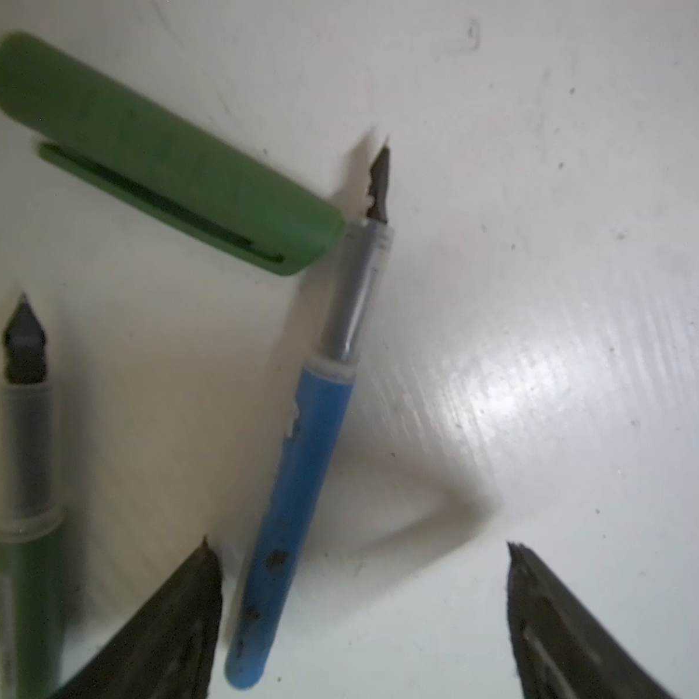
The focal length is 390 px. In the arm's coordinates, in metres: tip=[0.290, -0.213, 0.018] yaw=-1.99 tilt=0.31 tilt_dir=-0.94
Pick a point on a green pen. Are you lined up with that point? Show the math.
Green pen: at (26, 528)
Going straight down, the gripper lands at: (356, 547)
Error right in the picture ≈ -0.069 m
Error up in the picture ≈ 0.019 m
Picture right, in the arm's axes = (cos(yaw), sin(yaw)) = (cos(-1.99), sin(-1.99)) = (-0.407, -0.913)
Picture up, in the arm's axes = (-sin(yaw), cos(yaw)) = (0.913, -0.407)
Move = error right * picture right + error up * picture up = -0.069 * (-0.407, -0.913) + 0.019 * (0.913, -0.407) = (0.045, 0.055) m
New position = tip + move = (0.290, -0.213) + (0.045, 0.055) = (0.335, -0.158) m
Distance to move = sqrt(0.045^2 + 0.055^2) = 0.071 m
Lined up (within 0.02 m)? 0.071 >= 0.02, so no
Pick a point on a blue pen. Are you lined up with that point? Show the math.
Blue pen: at (325, 384)
Going straight down, the gripper lands at: (356, 547)
Error right in the picture ≈ -0.007 m
Error up in the picture ≈ 0.045 m
Picture right, in the arm's axes = (cos(yaw), sin(yaw)) = (cos(-1.99), sin(-1.99)) = (-0.407, -0.913)
Picture up, in the arm's axes = (-sin(yaw), cos(yaw)) = (0.913, -0.407)
Move = error right * picture right + error up * picture up = -0.007 * (-0.407, -0.913) + 0.045 * (0.913, -0.407) = (0.044, -0.012) m
New position = tip + move = (0.290, -0.213) + (0.044, -0.012) = (0.334, -0.225) m
Distance to move = sqrt(0.044^2 + (-0.012)^2) = 0.046 m
Lined up (within 0.02 m)? 0.046 >= 0.02, so no
